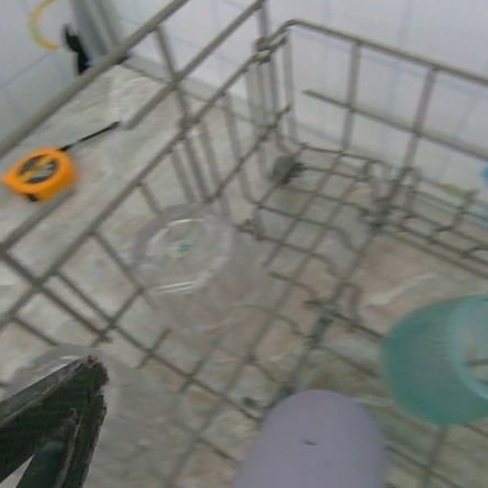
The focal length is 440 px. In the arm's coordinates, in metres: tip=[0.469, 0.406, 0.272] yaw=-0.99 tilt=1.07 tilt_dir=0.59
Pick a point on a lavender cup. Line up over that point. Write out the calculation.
Lavender cup: at (315, 444)
Going straight down, the gripper lands at: (313, 456)
Offset right in the picture ≈ 0.001 m
Offset up in the picture ≈ 0.007 m
Picture right, in the arm's axes = (cos(yaw), sin(yaw)) = (cos(-0.99), sin(-0.99)) = (0.549, -0.836)
Picture up, in the arm's axes = (-sin(yaw), cos(yaw)) = (0.836, 0.549)
Move = offset right × picture right + offset up × picture up = 0.001 × (0.549, -0.836) + 0.007 × (0.836, 0.549) = (0.006, 0.003) m
Target = tip + move = (0.469, 0.406) + (0.006, 0.003) = (0.475, 0.409) m
Distance to move = √(0.006² + 0.003²) = 0.007 m
Lined up before moving (within 0.02 m)? 0.007 < 0.02, so yes
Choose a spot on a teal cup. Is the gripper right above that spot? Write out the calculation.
Teal cup: at (465, 357)
Going straight down, the gripper lands at: (313, 456)
Offset right in the picture ≈ 0.075 m
Offset up in the picture ≈ 0.043 m
Picture right, in the arm's axes = (cos(yaw), sin(yaw)) = (cos(-0.99), sin(-0.99)) = (0.549, -0.836)
Picture up, in the arm's axes = (-sin(yaw), cos(yaw)) = (0.836, 0.549)
Move = offset right × picture right + offset up × picture up = 0.075 × (0.549, -0.836) + 0.043 × (0.836, 0.549) = (0.077, -0.039) m
Target = tip + move = (0.469, 0.406) + (0.077, -0.039) = (0.546, 0.367) m
Distance to move = √(0.077² + (-0.039)²) = 0.086 m
Lined up (within 0.02 m)? 0.086 ≥ 0.02, so no
